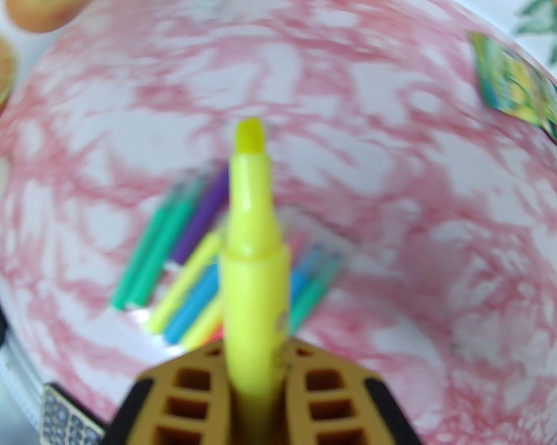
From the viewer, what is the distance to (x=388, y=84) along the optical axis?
0.223 meters

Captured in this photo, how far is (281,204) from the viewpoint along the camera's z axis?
0.704 feet

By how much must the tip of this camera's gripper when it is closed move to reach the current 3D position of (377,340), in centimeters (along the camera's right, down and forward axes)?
(8.1, 4.3, 8.8)

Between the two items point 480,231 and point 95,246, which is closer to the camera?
point 480,231

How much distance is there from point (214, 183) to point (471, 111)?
0.244 meters

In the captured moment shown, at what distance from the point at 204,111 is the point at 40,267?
0.814 feet

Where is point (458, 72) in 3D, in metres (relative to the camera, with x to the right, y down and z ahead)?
(0.202, -0.141, 0.214)

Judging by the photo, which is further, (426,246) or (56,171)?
(56,171)

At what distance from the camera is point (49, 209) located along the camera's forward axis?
260 millimetres

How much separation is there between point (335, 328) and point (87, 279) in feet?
0.721

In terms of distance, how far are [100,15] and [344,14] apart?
1.339ft

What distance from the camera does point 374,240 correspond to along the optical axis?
0.196 metres

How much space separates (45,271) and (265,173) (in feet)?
1.019

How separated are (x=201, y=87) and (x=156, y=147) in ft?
0.237

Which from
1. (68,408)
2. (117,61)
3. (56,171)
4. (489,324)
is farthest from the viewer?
(117,61)

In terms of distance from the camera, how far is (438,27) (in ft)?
0.759

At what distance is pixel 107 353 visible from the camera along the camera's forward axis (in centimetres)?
21.0

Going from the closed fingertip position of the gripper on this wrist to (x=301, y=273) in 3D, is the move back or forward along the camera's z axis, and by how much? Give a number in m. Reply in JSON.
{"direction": "forward", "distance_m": 0.098}

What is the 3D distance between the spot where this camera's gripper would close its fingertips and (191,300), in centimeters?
11.9

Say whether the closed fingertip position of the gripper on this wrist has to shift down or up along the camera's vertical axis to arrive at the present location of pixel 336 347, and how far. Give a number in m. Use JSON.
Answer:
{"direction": "down", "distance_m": 0.048}

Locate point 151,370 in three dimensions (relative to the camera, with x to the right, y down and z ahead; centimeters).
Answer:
(-2.9, 4.3, 6.4)

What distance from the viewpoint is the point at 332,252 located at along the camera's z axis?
0.199 m

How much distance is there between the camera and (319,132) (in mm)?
223

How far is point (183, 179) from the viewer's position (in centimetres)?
23.0

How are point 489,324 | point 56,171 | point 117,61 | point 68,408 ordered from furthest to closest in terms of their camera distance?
point 117,61 → point 56,171 → point 68,408 → point 489,324

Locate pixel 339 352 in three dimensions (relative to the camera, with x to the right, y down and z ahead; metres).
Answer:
(0.056, 0.100, 0.181)
